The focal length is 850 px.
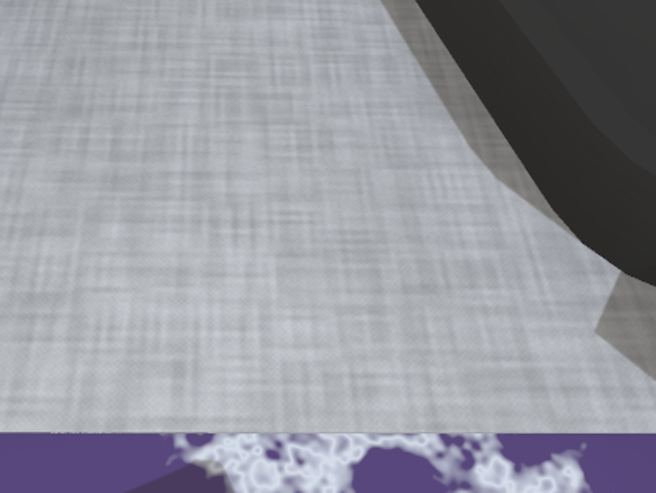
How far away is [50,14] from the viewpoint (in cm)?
18.4

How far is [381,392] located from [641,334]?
1.82 inches

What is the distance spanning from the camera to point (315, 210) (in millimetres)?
157

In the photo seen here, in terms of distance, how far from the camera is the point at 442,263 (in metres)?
0.153

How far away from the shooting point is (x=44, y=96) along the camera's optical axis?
0.168 metres

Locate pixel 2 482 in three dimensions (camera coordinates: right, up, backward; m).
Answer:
(-0.047, -0.034, -0.120)

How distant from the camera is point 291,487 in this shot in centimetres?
12.5

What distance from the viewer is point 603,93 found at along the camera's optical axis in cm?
15.2

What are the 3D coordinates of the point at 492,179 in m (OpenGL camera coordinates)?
(0.032, 0.013, -0.167)

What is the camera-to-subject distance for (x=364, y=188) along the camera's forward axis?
0.162 metres

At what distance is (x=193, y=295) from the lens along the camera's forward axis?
143 millimetres

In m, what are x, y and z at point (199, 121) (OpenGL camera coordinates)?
(-0.026, 0.025, -0.168)

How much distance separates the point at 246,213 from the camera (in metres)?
0.155
